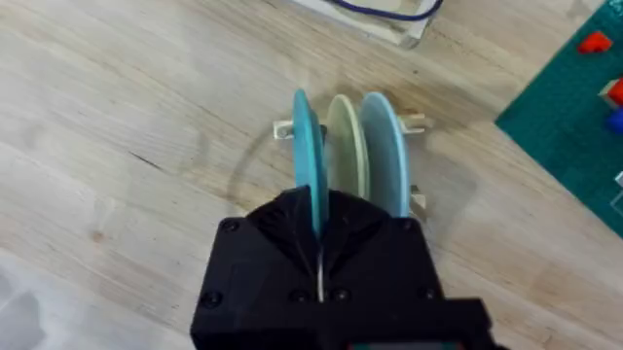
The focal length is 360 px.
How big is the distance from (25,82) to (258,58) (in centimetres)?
20.4

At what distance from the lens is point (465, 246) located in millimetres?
324

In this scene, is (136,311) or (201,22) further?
(136,311)

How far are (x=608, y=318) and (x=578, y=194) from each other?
12.4 centimetres

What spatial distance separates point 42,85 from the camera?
309 millimetres

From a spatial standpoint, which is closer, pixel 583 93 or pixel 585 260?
pixel 583 93

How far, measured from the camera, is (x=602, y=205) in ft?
1.037

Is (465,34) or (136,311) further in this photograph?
(136,311)

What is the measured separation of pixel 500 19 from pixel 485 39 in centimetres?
2.0

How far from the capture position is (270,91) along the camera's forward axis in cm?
30.8

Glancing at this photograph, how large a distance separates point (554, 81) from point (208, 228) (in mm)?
328

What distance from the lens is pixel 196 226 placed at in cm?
32.3

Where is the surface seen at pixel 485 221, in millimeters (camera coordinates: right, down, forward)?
(152, 46, 321)

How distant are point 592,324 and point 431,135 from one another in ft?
0.773

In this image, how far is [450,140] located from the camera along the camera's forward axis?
1.024ft

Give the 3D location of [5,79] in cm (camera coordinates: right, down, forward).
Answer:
(-26.9, -7.9, 30.9)

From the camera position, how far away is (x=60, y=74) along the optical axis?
308 mm

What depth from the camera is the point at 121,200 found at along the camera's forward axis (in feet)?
1.053

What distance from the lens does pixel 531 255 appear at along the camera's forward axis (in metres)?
0.324

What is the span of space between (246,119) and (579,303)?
0.349 meters

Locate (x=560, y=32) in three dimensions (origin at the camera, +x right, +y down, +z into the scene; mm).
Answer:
(206, -116, 300)
